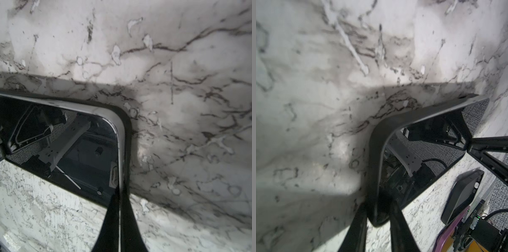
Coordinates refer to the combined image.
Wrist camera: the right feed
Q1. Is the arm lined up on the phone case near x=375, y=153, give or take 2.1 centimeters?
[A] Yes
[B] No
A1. [B] No

